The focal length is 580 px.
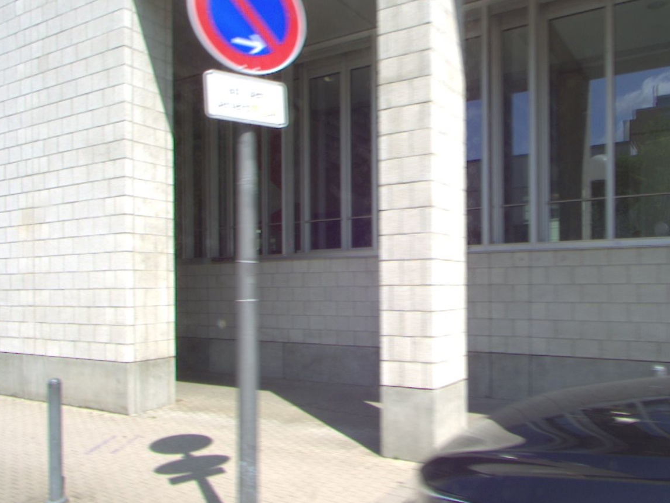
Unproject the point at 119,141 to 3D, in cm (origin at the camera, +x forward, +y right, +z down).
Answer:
(685, -238, -117)

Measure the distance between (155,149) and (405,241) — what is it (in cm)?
375

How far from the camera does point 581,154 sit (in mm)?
9170

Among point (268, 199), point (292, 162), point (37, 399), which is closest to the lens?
point (37, 399)

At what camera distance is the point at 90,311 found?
7090 mm

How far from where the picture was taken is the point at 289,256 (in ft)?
28.7

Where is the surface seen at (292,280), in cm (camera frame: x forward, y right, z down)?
(869, -60, 42)

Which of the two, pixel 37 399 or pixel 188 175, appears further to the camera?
pixel 188 175

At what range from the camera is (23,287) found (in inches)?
314

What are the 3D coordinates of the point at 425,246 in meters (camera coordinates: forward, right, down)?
(4.54, 0.73, -0.03)

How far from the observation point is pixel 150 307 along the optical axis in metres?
6.93

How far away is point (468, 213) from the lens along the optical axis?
193 inches

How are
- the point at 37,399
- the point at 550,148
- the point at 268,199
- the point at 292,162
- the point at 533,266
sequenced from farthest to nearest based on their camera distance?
1. the point at 268,199
2. the point at 292,162
3. the point at 37,399
4. the point at 550,148
5. the point at 533,266

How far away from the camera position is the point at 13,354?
803 cm

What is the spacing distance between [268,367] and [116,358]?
8.69ft

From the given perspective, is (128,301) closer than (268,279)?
Yes

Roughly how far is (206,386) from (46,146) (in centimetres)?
361

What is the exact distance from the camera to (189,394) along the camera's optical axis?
304 inches

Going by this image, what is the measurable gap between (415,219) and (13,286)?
6030 millimetres

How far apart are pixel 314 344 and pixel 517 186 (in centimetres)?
899

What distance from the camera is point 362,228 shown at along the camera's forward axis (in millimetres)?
9580

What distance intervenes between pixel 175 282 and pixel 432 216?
382cm

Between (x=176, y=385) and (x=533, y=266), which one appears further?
(x=176, y=385)
